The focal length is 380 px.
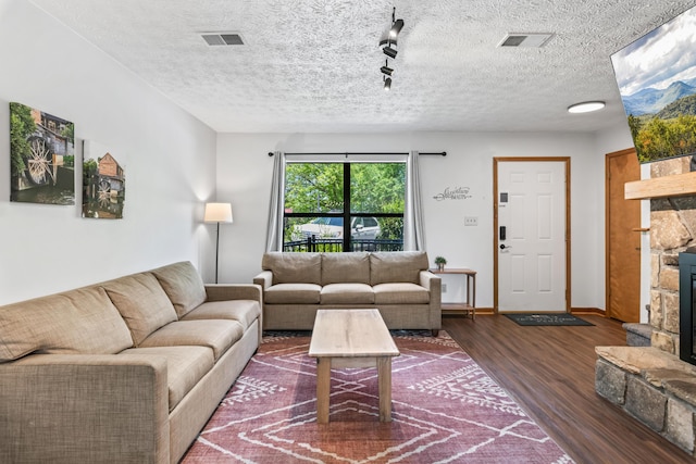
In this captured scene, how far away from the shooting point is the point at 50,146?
2305 millimetres

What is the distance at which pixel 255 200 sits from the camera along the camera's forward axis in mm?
5383

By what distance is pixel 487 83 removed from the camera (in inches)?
137

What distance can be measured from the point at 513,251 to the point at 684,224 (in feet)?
9.38

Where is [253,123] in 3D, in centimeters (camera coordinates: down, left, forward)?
(-137, 119, 484)

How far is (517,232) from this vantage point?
5.29 meters

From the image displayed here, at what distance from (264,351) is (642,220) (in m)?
4.36

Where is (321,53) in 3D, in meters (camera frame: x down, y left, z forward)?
(-1.33, 0.20, 2.86)

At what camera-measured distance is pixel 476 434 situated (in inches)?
87.8

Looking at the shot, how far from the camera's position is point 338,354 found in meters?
2.29

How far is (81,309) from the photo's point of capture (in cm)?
217

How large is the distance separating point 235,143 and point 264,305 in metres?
2.43

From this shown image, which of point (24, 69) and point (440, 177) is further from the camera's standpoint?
point (440, 177)

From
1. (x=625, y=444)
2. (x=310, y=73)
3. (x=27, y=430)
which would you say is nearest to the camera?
(x=27, y=430)

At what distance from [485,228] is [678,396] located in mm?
3347

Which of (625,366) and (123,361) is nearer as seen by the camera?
(123,361)

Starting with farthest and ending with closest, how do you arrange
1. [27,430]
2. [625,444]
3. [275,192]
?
[275,192], [625,444], [27,430]

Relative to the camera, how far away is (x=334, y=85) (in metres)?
3.51

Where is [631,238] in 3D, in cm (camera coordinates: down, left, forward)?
(8, -348, 472)

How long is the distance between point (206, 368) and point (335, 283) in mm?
2591

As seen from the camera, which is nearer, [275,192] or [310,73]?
[310,73]

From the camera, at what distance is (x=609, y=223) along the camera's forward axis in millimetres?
5066

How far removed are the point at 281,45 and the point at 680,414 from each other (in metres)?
3.31
